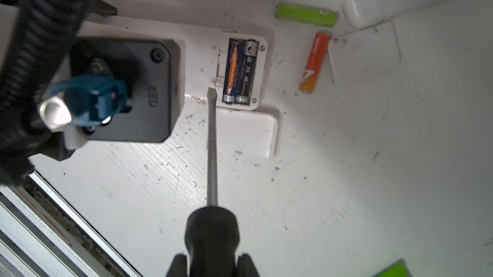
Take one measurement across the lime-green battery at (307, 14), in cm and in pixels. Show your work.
Physical span ≈ 4.5 cm
Edge pixels: (276, 9), (337, 20)
Span in the image = √((337 − 276)² + (20 − 9)²) = 62 px
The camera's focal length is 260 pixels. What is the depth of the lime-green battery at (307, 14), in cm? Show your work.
Depth = focal length × physical span ÷ span in the image = 260 × 4.5 ÷ 62 = 18.9 cm
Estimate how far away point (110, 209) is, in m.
0.237
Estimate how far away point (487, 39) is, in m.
0.193
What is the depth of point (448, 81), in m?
0.199
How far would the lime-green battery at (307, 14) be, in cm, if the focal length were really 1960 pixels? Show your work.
Depth = focal length × physical span ÷ span in the image = 1960 × 4.5 ÷ 62 = 142.3 cm
